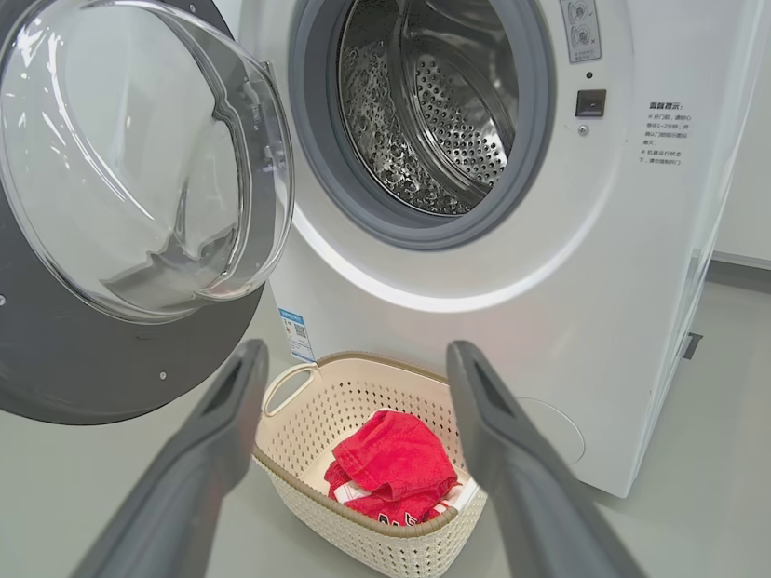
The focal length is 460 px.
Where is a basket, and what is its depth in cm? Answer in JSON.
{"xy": [361, 383], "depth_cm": 64.6}
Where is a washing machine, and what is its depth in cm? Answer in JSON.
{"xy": [439, 153], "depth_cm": 50.8}
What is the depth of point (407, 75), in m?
0.496
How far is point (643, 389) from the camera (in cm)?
44.0
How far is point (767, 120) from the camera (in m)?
0.677
